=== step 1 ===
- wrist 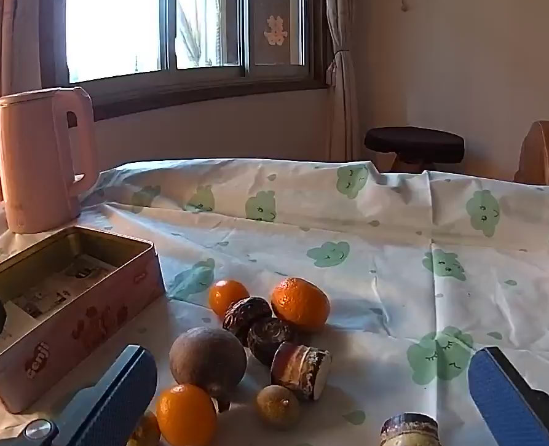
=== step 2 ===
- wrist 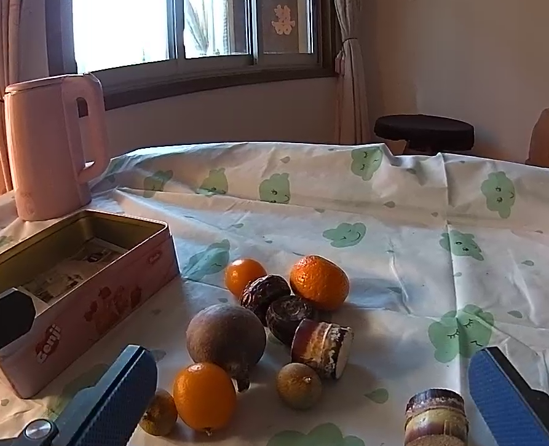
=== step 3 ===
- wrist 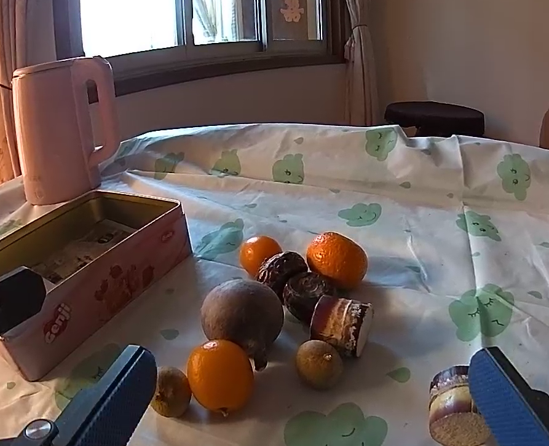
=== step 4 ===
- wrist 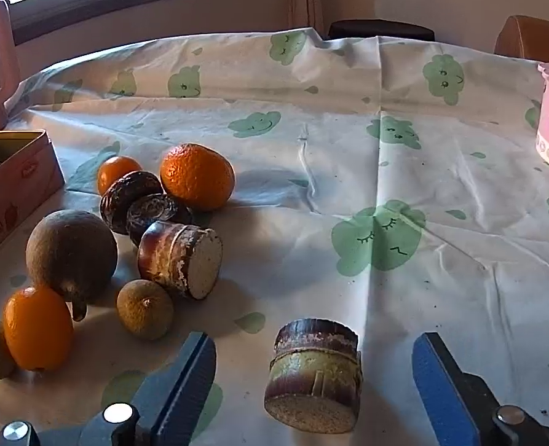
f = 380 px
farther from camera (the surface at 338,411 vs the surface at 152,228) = surface at 152,228
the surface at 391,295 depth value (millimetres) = 168
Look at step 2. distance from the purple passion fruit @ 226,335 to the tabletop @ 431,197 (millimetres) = 318
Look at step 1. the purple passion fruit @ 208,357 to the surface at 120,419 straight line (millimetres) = 131
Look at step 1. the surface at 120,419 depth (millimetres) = 85
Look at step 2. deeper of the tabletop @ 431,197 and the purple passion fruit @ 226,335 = tabletop
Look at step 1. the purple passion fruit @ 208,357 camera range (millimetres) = 213
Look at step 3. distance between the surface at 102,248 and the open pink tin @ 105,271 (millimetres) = 120
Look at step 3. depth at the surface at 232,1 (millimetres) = 1691
